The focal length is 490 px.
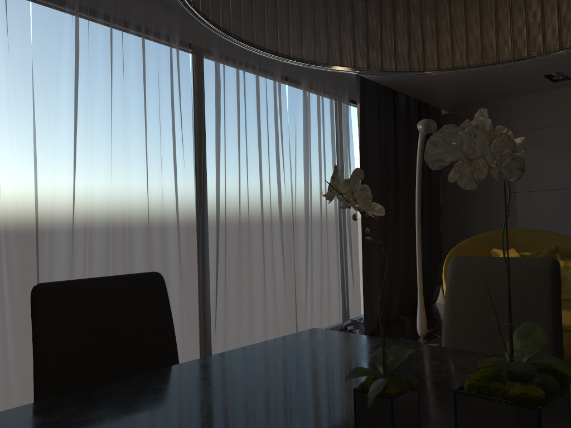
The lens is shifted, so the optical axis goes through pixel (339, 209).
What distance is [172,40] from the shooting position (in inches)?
137

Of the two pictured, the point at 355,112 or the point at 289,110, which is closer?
the point at 289,110

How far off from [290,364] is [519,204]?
500 centimetres

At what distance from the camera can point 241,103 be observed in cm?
406

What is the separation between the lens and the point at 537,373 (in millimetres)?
586

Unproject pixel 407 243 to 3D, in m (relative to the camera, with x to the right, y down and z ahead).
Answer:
(0.77, 0.39, 5.55)

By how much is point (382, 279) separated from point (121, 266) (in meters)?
2.77

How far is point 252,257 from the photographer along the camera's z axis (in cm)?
411

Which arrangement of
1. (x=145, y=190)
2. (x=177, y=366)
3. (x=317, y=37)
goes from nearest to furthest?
(x=317, y=37) < (x=177, y=366) < (x=145, y=190)

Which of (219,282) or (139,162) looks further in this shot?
(219,282)

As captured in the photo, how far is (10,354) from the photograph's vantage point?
2566mm

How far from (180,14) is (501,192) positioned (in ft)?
13.1

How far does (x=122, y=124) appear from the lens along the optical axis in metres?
3.15

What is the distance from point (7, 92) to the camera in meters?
2.61

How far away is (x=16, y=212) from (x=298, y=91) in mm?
2731

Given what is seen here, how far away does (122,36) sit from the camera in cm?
318

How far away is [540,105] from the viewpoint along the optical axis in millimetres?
5499

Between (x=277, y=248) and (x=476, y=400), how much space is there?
3788 mm

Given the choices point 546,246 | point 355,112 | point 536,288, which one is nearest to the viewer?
point 536,288

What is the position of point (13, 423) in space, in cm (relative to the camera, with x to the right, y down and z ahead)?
(-58, 38, 86)

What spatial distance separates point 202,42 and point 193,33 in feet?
0.29

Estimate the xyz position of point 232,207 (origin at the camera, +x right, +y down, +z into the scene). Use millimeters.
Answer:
(-856, -17, 3916)
